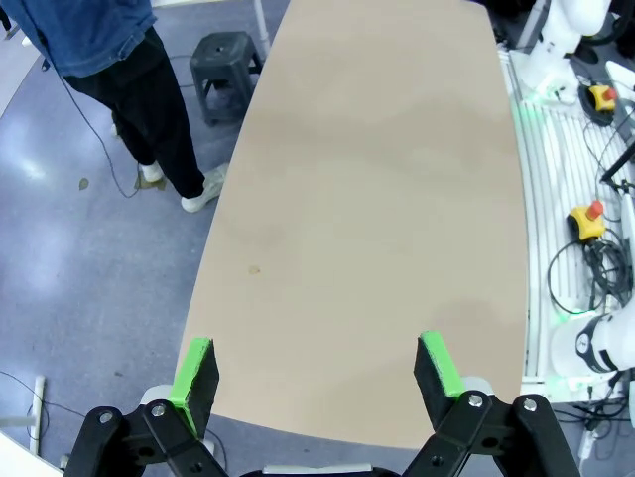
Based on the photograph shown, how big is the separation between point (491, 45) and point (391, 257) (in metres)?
0.69

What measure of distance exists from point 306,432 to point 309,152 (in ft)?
1.69

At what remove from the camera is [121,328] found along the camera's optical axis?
1492mm

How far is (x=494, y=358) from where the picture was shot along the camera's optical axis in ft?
1.78

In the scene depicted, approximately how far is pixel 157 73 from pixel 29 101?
89.63 inches

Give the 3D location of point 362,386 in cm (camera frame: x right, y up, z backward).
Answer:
(7.3, -22.7, -54.5)

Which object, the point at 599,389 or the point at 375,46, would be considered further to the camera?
the point at 375,46

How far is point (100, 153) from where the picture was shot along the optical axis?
1841 millimetres

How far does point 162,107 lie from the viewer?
107.2 centimetres

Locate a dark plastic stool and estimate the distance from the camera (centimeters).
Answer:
(223, 69), 145.9 centimeters

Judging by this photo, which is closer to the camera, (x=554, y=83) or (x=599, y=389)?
(x=599, y=389)

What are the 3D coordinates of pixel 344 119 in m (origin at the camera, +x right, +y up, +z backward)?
(0.058, 0.260, -0.722)

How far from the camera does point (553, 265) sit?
0.73 m

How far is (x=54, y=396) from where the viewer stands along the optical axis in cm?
137.6

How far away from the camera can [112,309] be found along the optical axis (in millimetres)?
1523

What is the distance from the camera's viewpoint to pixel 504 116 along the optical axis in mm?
715

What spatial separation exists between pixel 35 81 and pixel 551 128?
355.8cm

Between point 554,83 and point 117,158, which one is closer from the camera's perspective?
point 554,83
